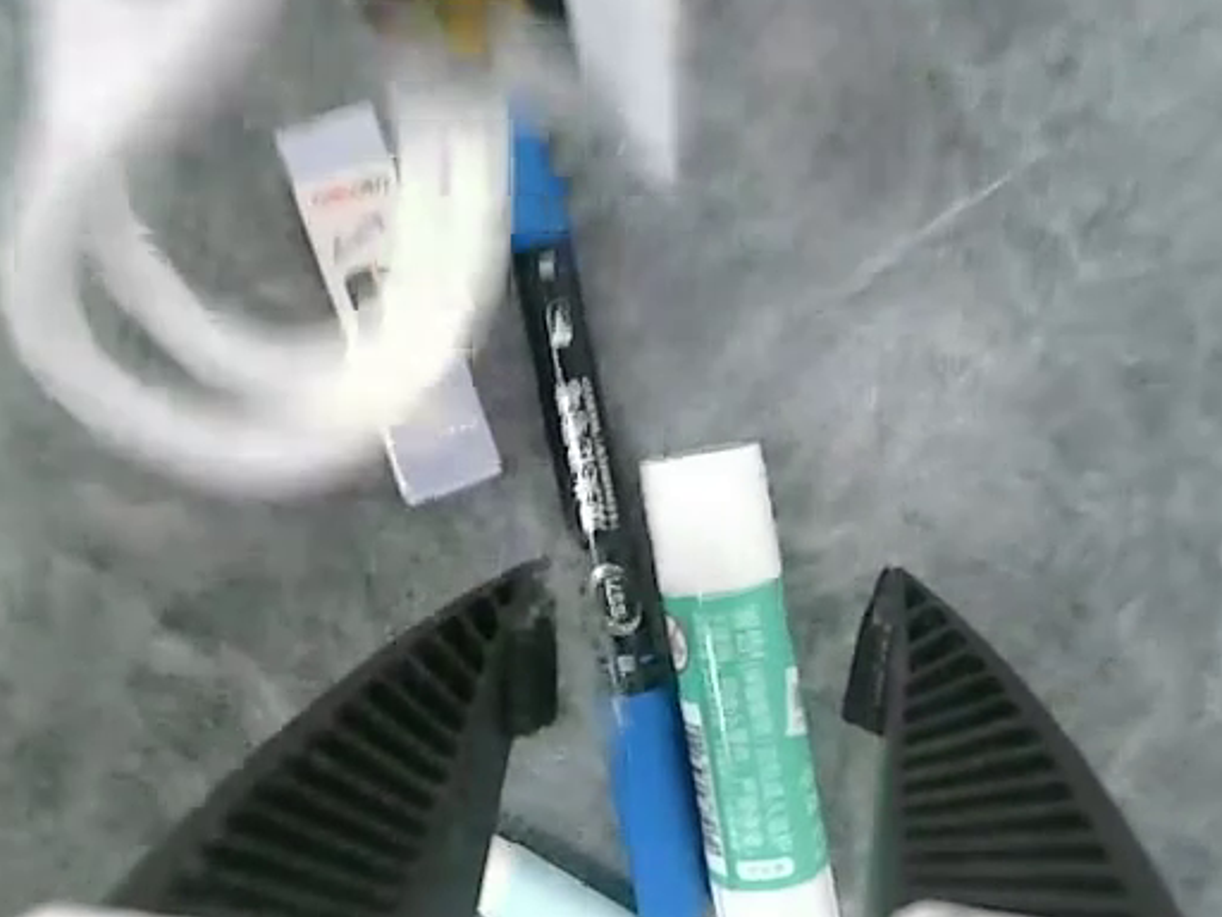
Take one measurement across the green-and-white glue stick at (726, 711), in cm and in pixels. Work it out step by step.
Real size ≈ 1.9 cm
Edge pixels: (683, 719), (800, 699)
Size in pixels = √((800 − 683)² + (719 − 699)²) = 119 px
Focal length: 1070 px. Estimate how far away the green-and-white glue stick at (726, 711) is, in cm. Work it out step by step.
Depth = focal length × real size / size in pixels = 1070 × 1.9 / 119 = 17.1 cm
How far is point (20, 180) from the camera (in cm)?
18.9
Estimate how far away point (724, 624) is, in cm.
17.1
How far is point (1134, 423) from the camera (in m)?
0.195
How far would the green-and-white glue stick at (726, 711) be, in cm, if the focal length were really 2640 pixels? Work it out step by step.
Depth = focal length × real size / size in pixels = 2640 × 1.9 / 119 = 42.2 cm
